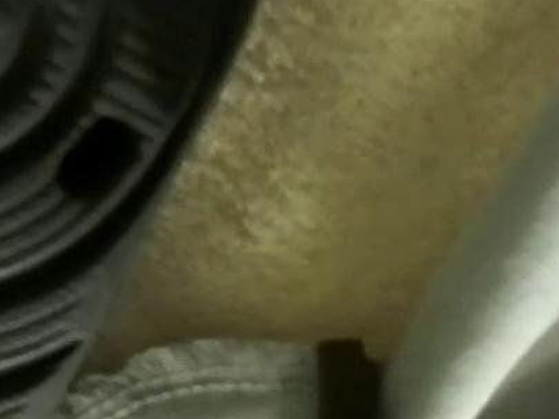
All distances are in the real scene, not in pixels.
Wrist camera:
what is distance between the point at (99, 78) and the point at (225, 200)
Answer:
0.038 metres
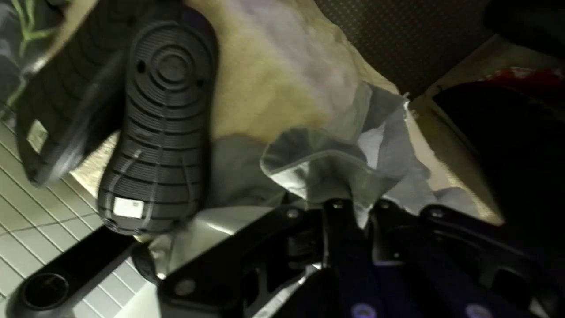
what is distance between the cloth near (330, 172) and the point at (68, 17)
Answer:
0.425 metres
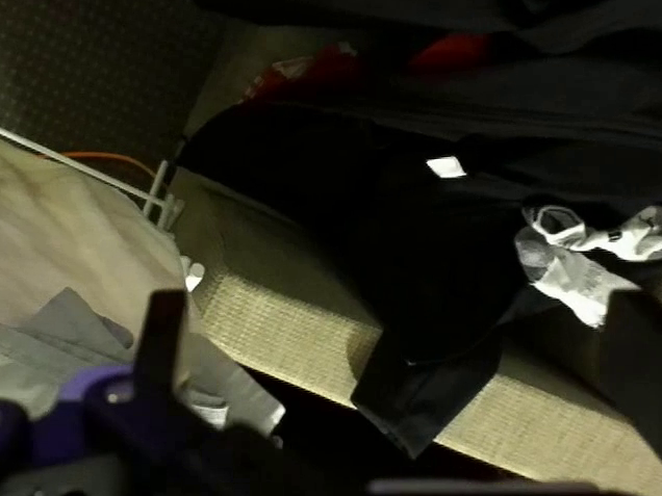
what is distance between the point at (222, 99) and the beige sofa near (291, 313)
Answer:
0.319 metres
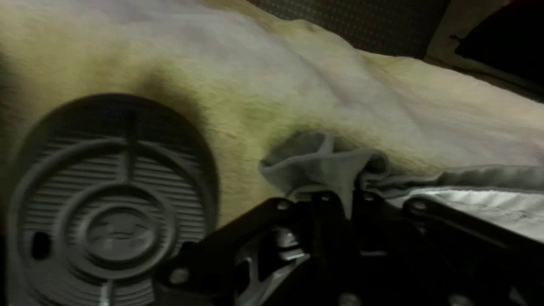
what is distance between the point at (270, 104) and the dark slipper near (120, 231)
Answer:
0.085 metres
